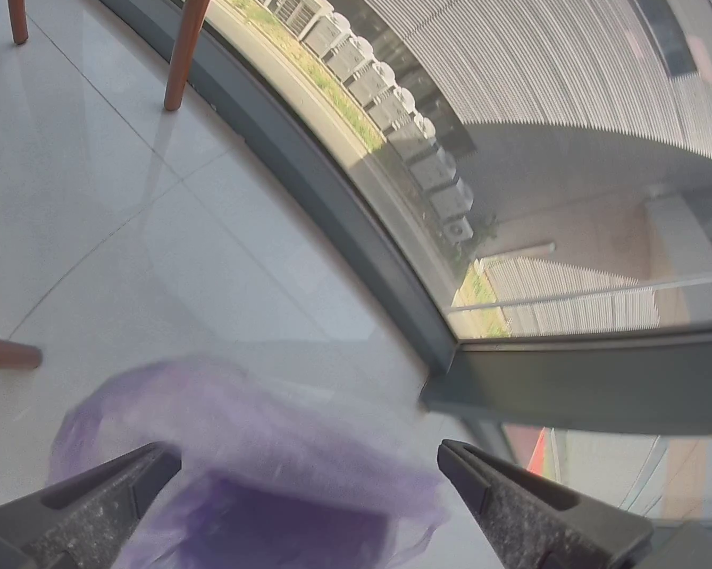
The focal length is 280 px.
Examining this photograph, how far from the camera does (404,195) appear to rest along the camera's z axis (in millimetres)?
498

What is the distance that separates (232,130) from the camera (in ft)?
1.357

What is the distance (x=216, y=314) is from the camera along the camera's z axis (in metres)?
0.353

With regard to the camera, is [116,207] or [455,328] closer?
[116,207]

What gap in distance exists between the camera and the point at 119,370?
0.822 feet

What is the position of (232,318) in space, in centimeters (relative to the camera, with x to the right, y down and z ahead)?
(-17.5, 4.7, 36.9)

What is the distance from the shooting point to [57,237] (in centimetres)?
21.9

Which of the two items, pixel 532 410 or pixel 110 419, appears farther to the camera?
pixel 532 410

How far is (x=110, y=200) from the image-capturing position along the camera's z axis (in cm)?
27.2

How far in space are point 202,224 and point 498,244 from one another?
0.482 m

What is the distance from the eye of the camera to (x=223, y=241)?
0.377m

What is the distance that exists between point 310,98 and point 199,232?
0.984ft

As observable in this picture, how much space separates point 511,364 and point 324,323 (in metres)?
0.399

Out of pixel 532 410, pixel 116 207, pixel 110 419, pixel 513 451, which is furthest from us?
pixel 513 451

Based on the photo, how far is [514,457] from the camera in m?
0.963

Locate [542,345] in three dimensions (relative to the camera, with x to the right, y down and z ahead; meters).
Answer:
(0.388, 0.114, 0.522)

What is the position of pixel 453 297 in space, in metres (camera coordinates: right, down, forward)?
(0.212, 0.026, 0.598)

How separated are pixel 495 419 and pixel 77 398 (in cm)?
70.6

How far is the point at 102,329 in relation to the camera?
246 mm

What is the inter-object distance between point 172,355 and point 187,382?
0.043 m

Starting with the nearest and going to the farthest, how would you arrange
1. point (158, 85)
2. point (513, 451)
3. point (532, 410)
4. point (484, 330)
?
point (158, 85) → point (532, 410) → point (484, 330) → point (513, 451)

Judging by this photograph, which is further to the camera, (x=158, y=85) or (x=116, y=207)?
(x=158, y=85)

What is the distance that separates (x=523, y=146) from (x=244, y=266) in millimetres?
438
